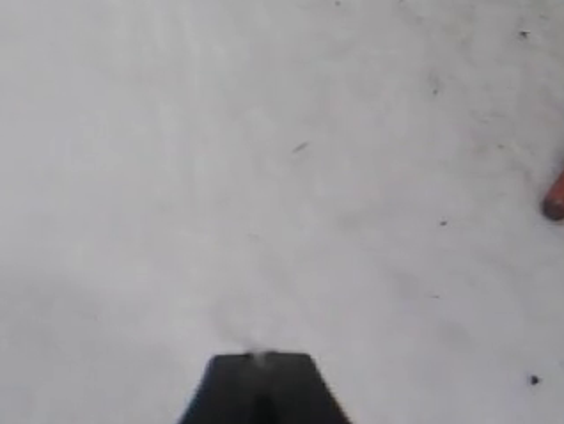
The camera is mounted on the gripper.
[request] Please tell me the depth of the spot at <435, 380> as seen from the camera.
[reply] Close to 0.229 meters.
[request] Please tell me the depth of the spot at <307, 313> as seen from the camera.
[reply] Close to 0.224 meters.
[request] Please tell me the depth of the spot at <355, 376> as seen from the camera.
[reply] Close to 0.220 meters.
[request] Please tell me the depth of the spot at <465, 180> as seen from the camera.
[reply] Close to 0.270 meters.
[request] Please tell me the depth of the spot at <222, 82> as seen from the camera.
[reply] Close to 0.252 meters.
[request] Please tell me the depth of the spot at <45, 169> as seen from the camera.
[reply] Close to 0.215 meters.
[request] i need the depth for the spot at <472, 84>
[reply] I'd say 0.294 meters.
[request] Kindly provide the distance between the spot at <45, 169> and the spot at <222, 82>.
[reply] It's about 0.061 meters.
